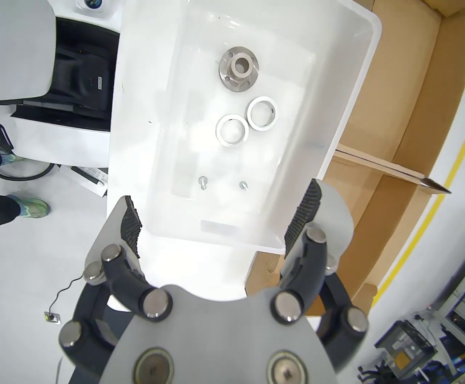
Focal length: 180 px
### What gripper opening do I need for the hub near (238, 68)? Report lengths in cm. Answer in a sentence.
The real-world width of the hub near (238, 68) is close to 5.6 centimetres.

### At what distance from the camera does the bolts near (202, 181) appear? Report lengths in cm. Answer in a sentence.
The estimated depth of the bolts near (202, 181) from the camera is 29.1 centimetres.

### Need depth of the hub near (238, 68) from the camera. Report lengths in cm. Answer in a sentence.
The z-distance from the camera to the hub near (238, 68) is 23.3 centimetres.

